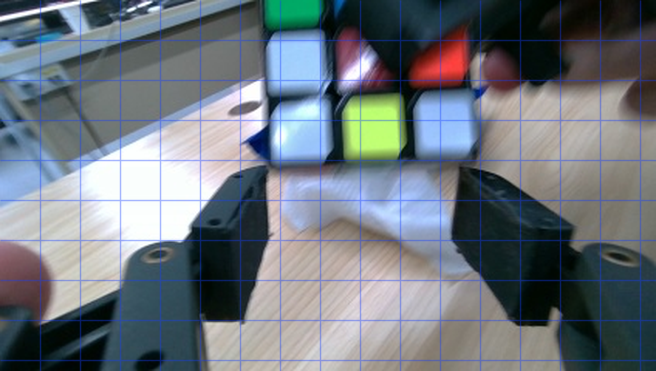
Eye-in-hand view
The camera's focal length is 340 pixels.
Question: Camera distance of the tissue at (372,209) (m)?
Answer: The depth is 0.219 m.

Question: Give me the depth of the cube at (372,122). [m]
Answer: Somewhere near 0.098 m.

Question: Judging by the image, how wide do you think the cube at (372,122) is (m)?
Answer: 0.019 m or so.

